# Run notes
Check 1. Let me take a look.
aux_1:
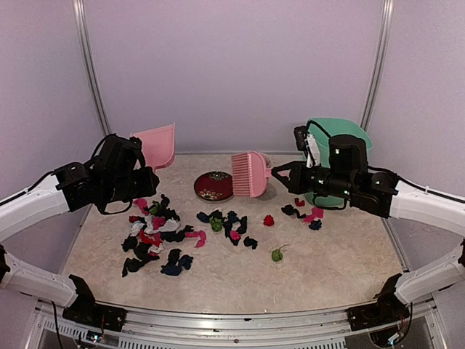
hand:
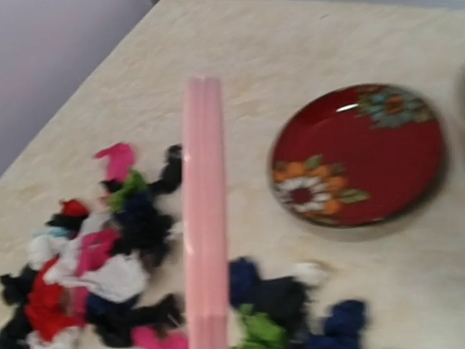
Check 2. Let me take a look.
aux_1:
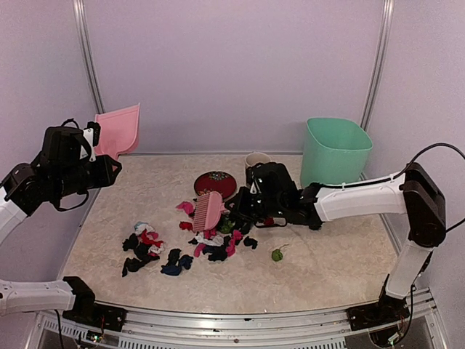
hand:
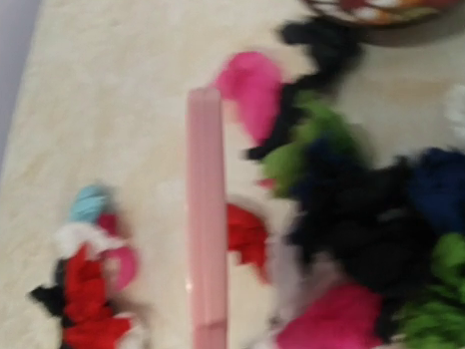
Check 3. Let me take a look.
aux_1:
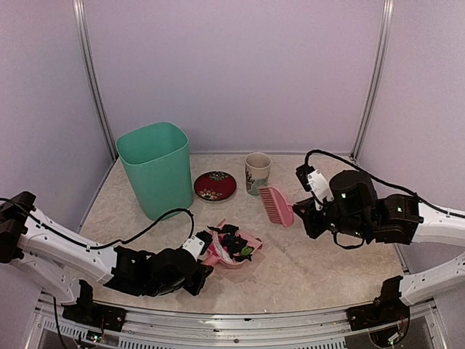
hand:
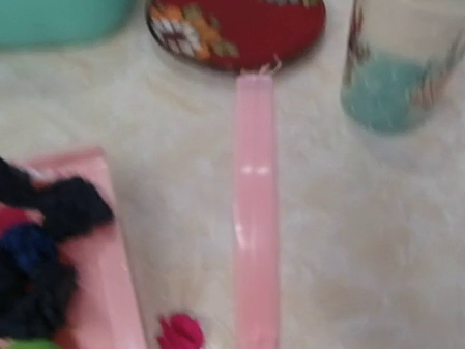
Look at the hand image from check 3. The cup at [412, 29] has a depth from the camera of 303mm.
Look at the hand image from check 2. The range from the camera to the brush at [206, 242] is 118mm.
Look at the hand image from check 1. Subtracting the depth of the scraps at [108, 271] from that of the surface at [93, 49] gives 380mm.
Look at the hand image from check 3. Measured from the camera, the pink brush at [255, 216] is 109mm away.
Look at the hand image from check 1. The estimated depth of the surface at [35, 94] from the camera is 780mm.
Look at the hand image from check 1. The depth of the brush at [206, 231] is 113mm.
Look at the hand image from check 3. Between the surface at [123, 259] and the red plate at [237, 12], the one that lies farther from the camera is the red plate at [237, 12].
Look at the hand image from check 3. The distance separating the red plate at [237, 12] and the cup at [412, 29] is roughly 208mm.
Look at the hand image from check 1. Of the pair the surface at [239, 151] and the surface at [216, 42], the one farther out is the surface at [216, 42].
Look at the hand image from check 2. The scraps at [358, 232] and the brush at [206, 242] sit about 103mm from each other.
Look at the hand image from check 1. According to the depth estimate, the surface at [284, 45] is 610mm from the camera.
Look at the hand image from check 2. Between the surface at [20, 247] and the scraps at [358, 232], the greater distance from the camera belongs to the surface at [20, 247].
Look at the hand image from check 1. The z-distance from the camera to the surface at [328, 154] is 468mm.
